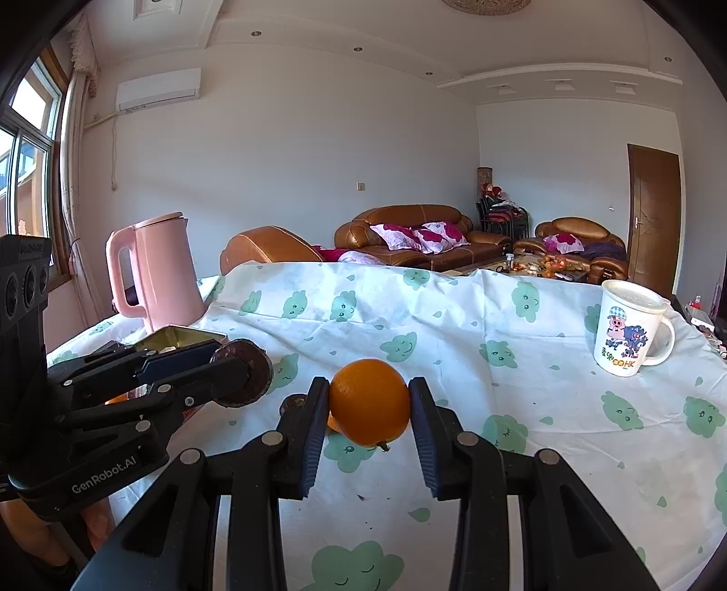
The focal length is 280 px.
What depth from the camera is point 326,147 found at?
8.189 ft

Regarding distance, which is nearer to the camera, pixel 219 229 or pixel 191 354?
pixel 191 354

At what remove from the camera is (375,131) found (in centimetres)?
276.7

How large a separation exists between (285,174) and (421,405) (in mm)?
2754

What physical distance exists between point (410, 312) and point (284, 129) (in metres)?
2.65

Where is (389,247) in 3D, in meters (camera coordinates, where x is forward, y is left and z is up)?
(2.476, -0.203, 0.600)

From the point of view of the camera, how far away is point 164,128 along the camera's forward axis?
1.51m

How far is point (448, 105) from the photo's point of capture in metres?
3.28

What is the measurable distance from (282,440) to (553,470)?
81 mm

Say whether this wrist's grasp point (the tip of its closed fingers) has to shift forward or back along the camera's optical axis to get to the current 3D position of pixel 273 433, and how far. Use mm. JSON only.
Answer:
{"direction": "back", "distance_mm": 50}

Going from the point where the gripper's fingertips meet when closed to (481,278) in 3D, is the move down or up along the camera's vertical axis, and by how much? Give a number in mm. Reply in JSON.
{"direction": "up", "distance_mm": 90}

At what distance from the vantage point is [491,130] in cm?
359.8

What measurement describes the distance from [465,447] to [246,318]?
45.4 centimetres

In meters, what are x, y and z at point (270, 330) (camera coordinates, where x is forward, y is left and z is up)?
(0.411, 0.148, -0.027)

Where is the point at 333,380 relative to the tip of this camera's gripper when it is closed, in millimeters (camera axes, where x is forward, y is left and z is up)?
(-10, 16, 7)

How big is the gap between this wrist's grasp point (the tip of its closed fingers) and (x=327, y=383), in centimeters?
2.3

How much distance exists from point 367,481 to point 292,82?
3.17 metres

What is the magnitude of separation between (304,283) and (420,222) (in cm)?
283.4

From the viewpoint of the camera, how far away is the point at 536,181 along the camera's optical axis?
332.9 cm

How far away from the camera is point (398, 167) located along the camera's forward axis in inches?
121.84

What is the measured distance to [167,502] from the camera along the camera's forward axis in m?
0.05

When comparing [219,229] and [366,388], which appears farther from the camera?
[219,229]

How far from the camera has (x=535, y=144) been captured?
3.12 meters

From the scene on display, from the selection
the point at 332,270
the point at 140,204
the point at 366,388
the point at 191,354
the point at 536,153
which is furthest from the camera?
the point at 536,153

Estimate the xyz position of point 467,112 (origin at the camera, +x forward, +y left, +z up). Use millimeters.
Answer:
(3548, -1670, 3350)

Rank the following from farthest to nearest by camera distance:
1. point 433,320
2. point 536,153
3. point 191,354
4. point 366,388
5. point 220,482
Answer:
point 536,153 → point 433,320 → point 191,354 → point 366,388 → point 220,482

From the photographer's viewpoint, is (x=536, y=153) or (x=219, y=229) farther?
(x=536, y=153)
